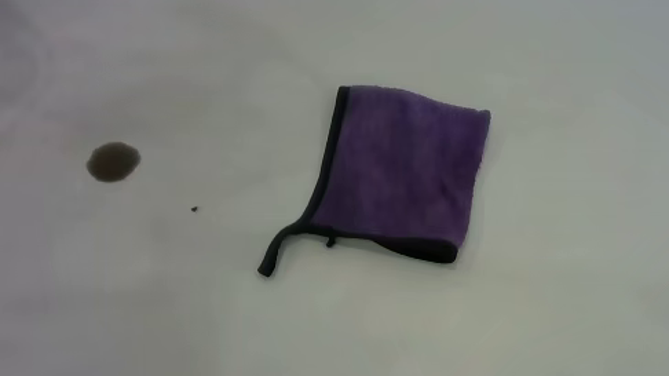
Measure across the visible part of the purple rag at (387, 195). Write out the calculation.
True span ≈ 10.6 cm
Edge pixels: (318, 179), (469, 216)
Apparent span = √((469 − 318)² + (216 − 179)²) = 155 px
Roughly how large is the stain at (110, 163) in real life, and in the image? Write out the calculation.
True span ≈ 3.3 cm
Edge pixels: (96, 178), (129, 145)
Apparent span = √((129 − 96)² + (178 − 145)²) = 47 px
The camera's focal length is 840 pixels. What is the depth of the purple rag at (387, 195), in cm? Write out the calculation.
Depth = focal length × true span ÷ apparent span = 840 × 10.6 ÷ 155 = 57.4 cm
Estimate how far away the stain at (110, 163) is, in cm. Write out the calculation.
Depth = focal length × true span ÷ apparent span = 840 × 3.3 ÷ 47 = 59.0 cm
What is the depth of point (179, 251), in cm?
55.1
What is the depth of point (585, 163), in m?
0.60
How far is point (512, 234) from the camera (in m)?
0.56
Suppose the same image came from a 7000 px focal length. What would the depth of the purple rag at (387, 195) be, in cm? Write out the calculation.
Depth = focal length × true span ÷ apparent span = 7000 × 10.6 ÷ 155 = 478.7 cm
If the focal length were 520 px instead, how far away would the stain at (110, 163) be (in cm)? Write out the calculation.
Depth = focal length × true span ÷ apparent span = 520 × 3.3 ÷ 47 = 36.5 cm
